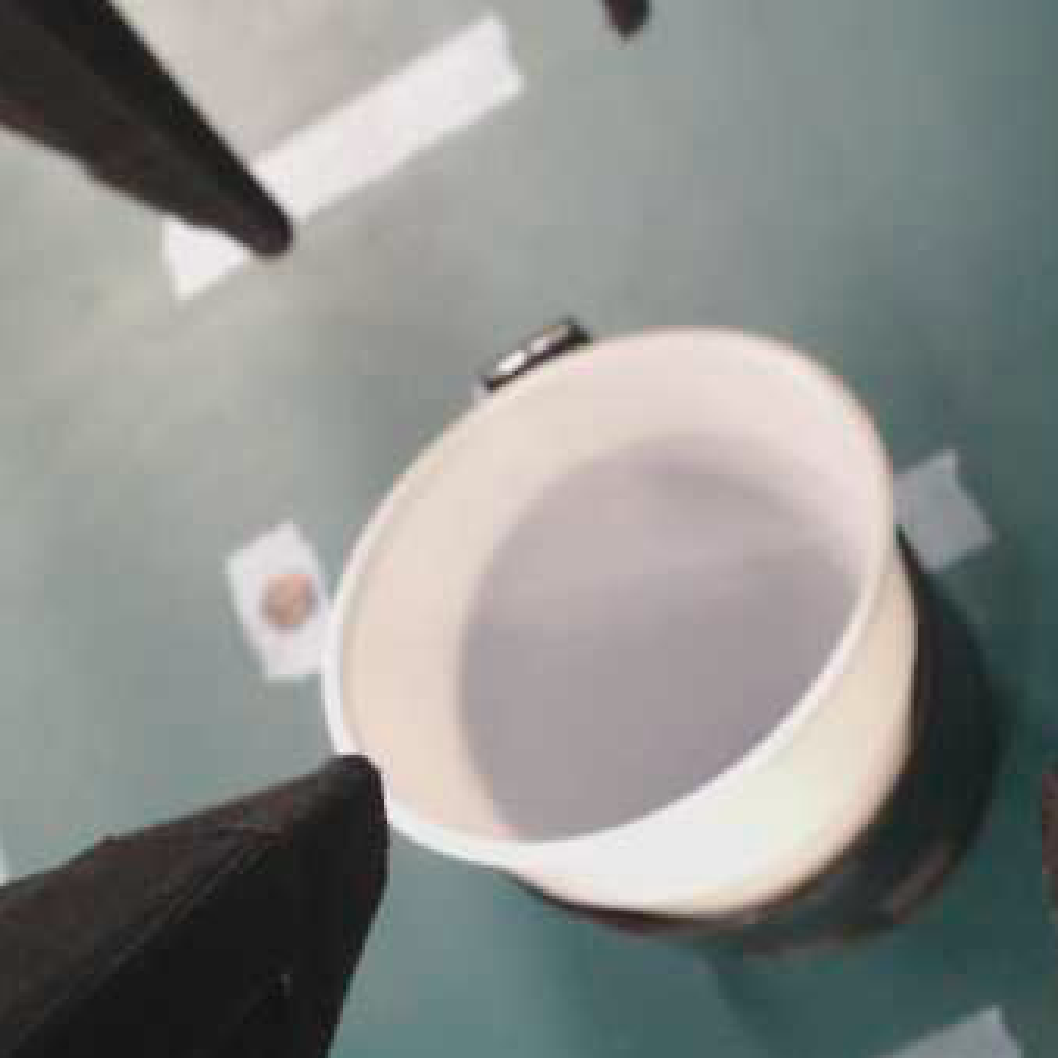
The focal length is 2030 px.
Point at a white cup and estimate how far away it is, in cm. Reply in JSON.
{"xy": [622, 644], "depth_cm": 28.0}
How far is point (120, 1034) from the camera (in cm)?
10.6
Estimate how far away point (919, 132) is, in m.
0.359
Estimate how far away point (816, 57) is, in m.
0.368
